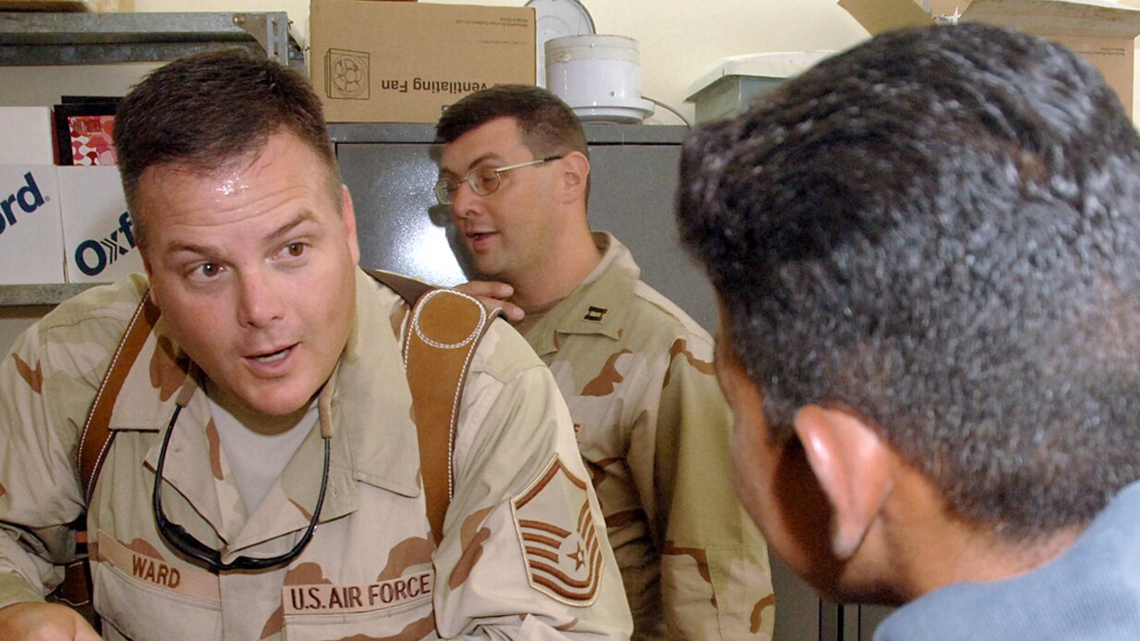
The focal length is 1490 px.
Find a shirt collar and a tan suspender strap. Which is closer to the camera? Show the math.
Shirt collar: at (1066, 626), depth ≈ 61.8 cm
Tan suspender strap: at (100, 445), depth ≈ 124.7 cm
Compare the depths: 61.8 < 124.7
Answer: shirt collar
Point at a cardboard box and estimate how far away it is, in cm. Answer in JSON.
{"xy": [1020, 15], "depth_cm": 202.3}
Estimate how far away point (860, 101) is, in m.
0.657
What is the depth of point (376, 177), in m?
1.921
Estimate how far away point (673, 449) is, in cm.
163.1
